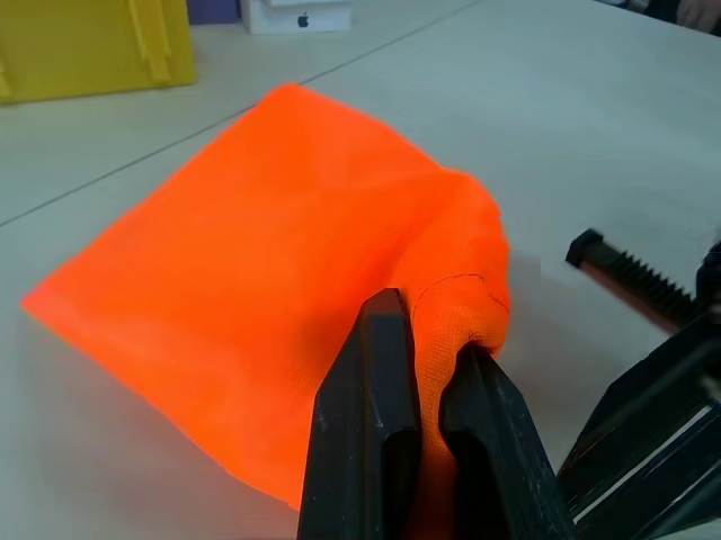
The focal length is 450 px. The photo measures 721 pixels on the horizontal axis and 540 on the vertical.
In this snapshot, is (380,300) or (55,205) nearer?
(380,300)

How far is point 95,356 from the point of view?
145 mm

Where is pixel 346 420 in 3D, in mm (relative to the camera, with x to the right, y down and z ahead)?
(-2, 20, 60)

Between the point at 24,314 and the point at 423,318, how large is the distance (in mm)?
165

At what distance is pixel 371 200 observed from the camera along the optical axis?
12.5cm

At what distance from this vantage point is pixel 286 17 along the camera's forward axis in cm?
38.4

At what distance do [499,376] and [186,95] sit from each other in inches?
12.05

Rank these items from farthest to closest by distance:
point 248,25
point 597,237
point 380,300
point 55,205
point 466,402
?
point 248,25 → point 55,205 → point 597,237 → point 380,300 → point 466,402

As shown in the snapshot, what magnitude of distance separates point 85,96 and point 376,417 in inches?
12.51

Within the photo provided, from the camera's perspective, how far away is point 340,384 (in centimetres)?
6.6

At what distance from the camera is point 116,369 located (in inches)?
5.55

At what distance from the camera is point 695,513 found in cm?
8.2

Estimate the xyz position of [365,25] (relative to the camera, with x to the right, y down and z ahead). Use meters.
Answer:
(0.005, -0.243, 0.433)

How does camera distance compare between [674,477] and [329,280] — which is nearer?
[674,477]

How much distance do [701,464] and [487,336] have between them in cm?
5.6

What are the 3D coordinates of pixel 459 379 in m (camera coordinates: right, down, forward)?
(0.015, 0.016, 0.066)

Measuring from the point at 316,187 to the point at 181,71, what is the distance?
0.703 feet

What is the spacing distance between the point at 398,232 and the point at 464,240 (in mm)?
31

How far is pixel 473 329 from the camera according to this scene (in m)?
0.070

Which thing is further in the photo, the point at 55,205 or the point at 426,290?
the point at 55,205

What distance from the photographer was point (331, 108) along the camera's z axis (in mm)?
178

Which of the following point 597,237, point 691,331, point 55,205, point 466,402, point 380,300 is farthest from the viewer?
point 55,205

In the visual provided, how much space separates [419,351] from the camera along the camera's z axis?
0.068m
